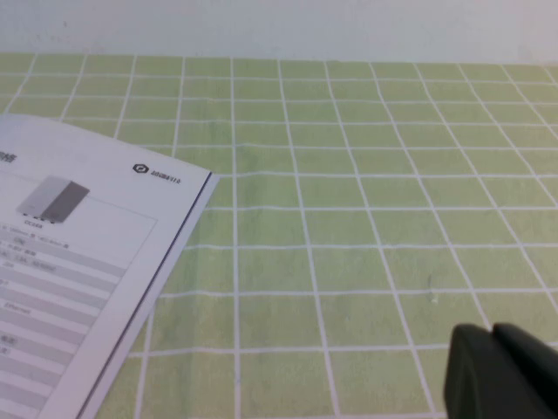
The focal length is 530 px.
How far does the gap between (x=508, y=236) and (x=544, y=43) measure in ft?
1.014

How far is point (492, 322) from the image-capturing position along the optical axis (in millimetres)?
321

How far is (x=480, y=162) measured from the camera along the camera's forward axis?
45.3cm

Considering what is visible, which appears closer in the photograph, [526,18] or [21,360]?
[21,360]

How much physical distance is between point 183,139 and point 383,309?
228 millimetres

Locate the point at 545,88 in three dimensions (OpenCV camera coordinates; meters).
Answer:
(0.284, -0.141, 0.565)

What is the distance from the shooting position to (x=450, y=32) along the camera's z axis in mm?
564

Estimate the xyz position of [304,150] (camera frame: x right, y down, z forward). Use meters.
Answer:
(0.023, -0.060, 0.447)

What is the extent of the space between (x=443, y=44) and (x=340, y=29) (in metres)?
0.114

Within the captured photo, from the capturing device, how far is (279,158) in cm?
43.5

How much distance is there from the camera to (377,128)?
1.583ft

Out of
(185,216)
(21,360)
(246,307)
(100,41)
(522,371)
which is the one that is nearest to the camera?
(522,371)

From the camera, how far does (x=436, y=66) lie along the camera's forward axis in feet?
1.901

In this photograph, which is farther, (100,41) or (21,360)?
(100,41)

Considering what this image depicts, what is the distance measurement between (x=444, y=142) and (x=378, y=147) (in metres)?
0.063

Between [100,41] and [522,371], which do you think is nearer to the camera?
[522,371]

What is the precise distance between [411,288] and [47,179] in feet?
0.872

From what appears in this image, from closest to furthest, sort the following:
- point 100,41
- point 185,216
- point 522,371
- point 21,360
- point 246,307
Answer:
point 522,371 → point 21,360 → point 246,307 → point 185,216 → point 100,41

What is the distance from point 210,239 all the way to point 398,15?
34.1 cm

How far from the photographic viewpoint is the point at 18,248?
33.2 centimetres

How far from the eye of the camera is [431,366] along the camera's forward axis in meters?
0.293

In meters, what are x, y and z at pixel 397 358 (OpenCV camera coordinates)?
(0.066, 0.076, 0.295)

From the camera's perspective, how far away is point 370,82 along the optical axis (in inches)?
21.52
